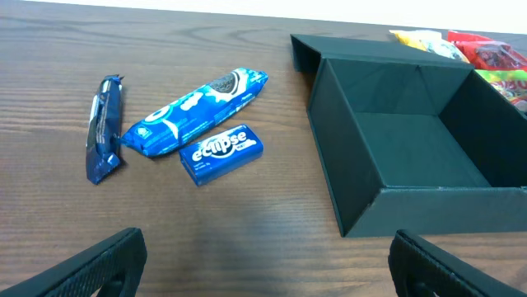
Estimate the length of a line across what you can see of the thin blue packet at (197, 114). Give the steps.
Real size ≈ 4.3 cm
Endpoints: (186, 95), (207, 131)
Size in pixels = sqrt((207 - 186)^2 + (131 - 95)^2) = 42 px
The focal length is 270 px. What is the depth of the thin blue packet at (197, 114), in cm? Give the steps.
Depth = focal length * real size / size in pixels = 270 * 4.3 / 42 = 27.6 cm
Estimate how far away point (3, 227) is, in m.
0.212
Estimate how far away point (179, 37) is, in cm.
45.7
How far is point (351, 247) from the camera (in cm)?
23.6
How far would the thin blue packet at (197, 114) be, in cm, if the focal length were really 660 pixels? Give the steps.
Depth = focal length * real size / size in pixels = 660 * 4.3 / 42 = 67.6 cm
